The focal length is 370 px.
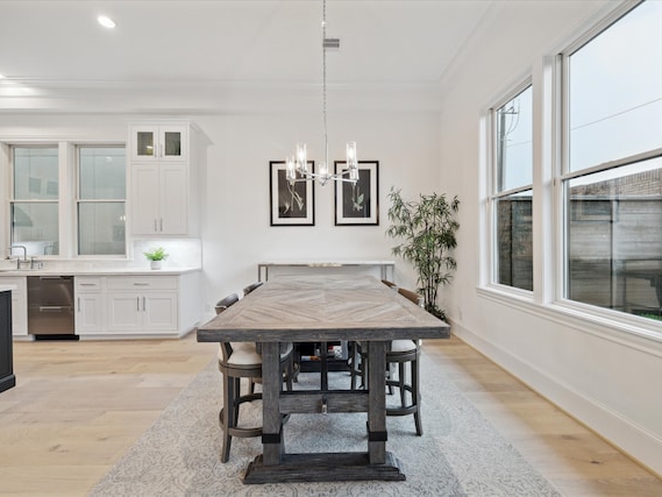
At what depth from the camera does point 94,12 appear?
341cm

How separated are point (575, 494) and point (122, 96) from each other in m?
5.84

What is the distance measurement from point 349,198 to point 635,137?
3.38 meters

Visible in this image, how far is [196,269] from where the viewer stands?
496cm

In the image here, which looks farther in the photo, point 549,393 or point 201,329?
point 549,393

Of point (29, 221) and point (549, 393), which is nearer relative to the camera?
point (549, 393)

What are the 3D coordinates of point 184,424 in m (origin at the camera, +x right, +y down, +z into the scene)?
(-0.94, 1.13, 2.40)

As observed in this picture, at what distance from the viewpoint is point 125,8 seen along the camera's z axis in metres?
3.35

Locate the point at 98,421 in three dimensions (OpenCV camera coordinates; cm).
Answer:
(-154, 114, 246)

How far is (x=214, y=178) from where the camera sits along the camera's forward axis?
16.8 ft

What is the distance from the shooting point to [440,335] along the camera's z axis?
159cm

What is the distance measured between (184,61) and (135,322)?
123 inches

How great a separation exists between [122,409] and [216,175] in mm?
3271

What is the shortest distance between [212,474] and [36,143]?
524cm

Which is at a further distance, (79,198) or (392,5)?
(79,198)

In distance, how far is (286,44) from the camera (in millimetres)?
3950

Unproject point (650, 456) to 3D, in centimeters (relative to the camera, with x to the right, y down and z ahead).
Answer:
(159, 104, 187)

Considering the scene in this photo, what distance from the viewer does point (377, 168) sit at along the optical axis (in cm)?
515

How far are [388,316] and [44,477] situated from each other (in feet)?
6.25

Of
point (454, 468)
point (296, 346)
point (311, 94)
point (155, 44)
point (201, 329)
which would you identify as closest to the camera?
point (201, 329)

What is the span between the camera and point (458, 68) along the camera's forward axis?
4356mm

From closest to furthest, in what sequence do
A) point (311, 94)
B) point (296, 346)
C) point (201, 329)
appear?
1. point (201, 329)
2. point (296, 346)
3. point (311, 94)

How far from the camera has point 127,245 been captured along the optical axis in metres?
5.01
